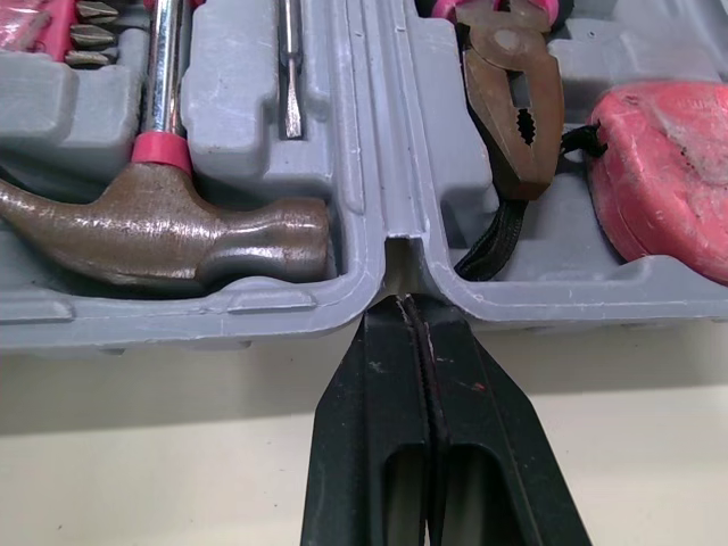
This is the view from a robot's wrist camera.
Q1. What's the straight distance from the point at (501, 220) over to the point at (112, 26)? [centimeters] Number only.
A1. 10.6

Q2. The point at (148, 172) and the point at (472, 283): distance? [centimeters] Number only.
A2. 7.0

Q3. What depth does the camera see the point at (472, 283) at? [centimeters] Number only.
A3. 8.8

